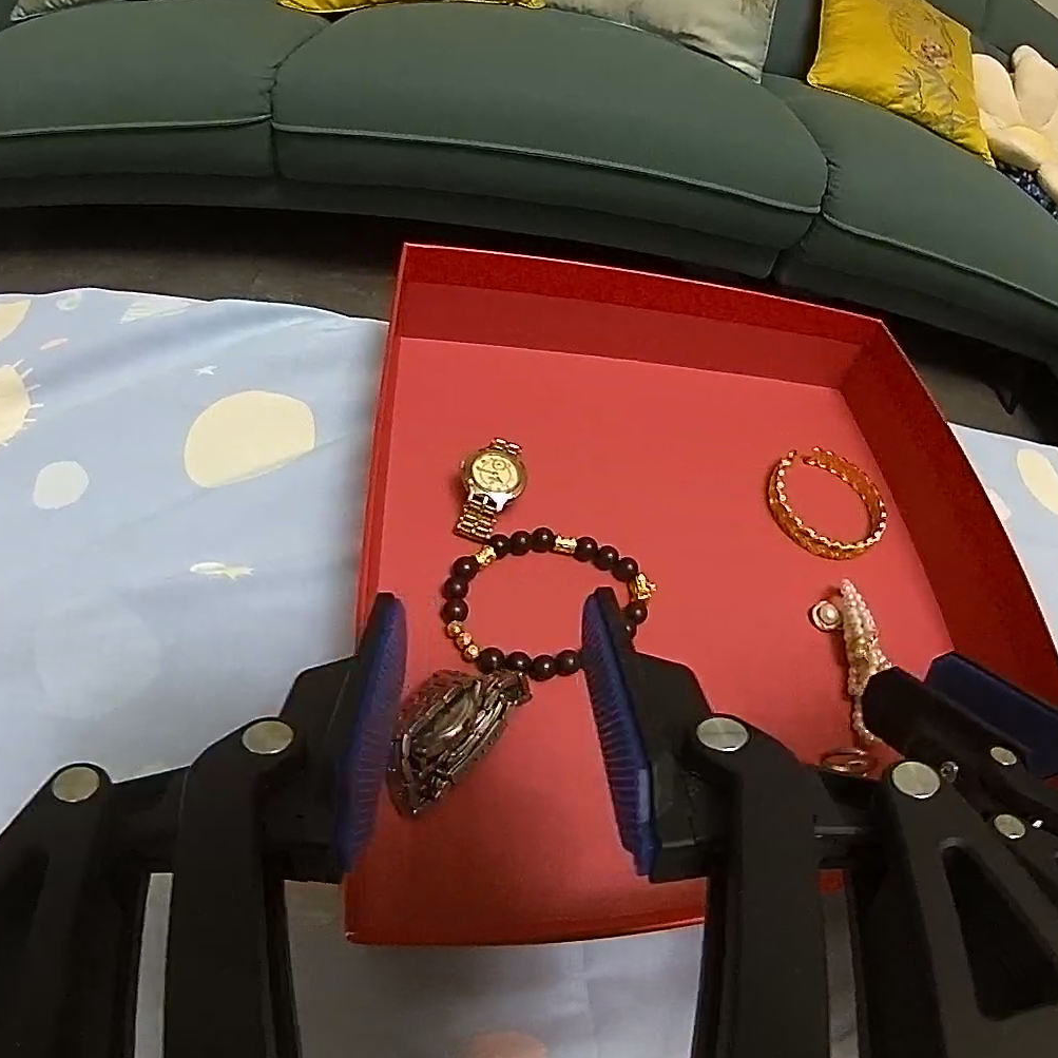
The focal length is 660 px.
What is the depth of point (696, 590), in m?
0.226
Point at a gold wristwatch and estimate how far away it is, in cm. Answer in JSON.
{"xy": [496, 473], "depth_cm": 22.8}
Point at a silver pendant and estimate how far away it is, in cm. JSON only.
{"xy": [455, 716], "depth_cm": 16.8}
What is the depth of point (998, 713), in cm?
12.8
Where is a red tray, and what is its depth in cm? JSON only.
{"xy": [654, 402], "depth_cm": 28.9}
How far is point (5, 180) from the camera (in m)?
0.680
